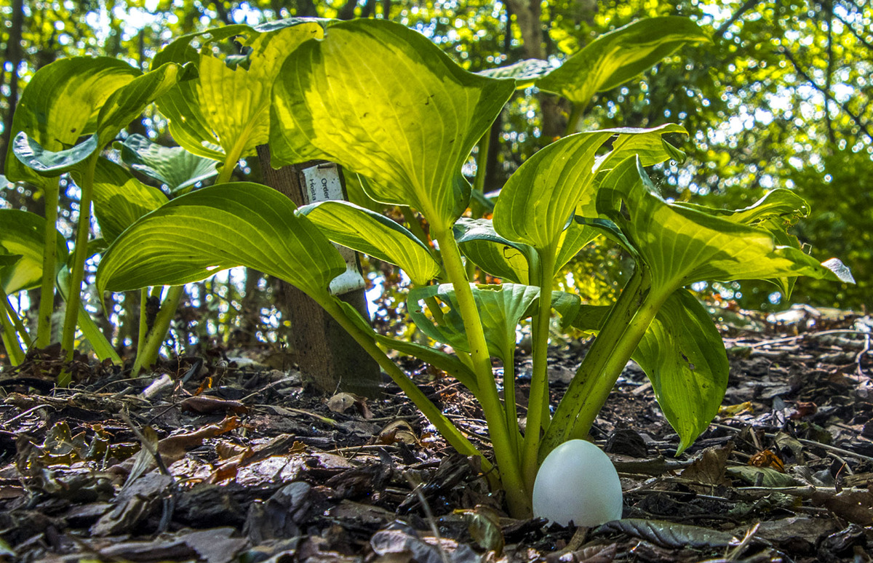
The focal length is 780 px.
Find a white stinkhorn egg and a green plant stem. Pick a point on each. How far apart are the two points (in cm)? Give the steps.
White stinkhorn egg: pixel (577, 486), depth ≈ 37.2 cm
Green plant stem: pixel (485, 378), depth ≈ 42.0 cm
Difference in the image plane ≈ 6.2 cm
Depth difference = 42.0 − 37.2 = 4.8 cm
Total distance = √(difference in the image plane² + depth difference²) = √(6.2² + 4.8²) = 7.8 cm
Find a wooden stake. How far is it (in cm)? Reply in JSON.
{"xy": [308, 314], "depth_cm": 59.1}
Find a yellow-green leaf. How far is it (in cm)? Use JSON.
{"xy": [385, 113], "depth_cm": 36.4}
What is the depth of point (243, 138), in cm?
55.7
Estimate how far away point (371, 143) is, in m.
0.377
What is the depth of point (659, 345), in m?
0.482
